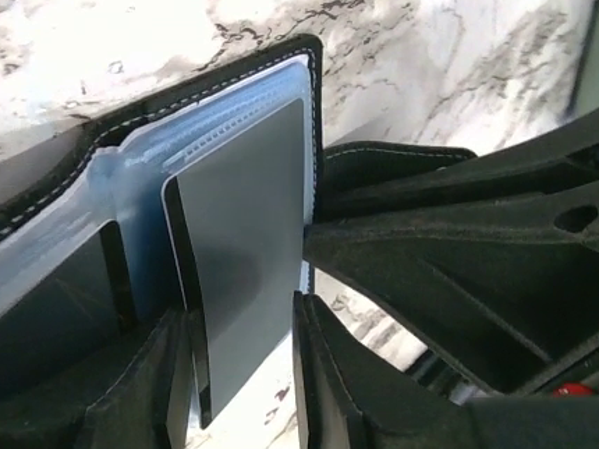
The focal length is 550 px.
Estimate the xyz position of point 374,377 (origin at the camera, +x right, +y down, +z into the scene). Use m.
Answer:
(0.012, 0.025, 0.088)

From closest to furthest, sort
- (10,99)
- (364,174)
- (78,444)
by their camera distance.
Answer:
(78,444)
(10,99)
(364,174)

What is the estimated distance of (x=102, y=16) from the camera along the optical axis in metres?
0.10

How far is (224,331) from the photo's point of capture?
0.16 meters

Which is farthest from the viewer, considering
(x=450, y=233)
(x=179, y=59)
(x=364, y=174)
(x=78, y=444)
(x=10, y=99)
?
(x=364, y=174)

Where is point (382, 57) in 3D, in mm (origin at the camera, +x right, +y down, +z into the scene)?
(27, -55, 183)

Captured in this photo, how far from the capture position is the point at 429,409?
7.3 cm

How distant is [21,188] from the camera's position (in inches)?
4.08

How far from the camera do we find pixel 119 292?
0.12 m

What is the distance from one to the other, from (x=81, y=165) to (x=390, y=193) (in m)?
0.10

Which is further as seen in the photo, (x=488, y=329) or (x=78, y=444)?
(x=488, y=329)

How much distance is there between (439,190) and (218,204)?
7.0 cm

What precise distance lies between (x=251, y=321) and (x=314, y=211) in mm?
41

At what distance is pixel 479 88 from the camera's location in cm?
25.7

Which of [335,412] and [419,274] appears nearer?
[335,412]

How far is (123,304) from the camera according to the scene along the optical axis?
12.4 centimetres

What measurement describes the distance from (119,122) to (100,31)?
1.8 centimetres

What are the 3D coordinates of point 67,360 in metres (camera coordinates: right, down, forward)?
(-0.051, 0.030, 0.116)

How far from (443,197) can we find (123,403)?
11.8 centimetres

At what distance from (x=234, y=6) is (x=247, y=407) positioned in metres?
0.15

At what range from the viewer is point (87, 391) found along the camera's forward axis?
79 millimetres

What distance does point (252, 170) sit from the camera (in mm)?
143
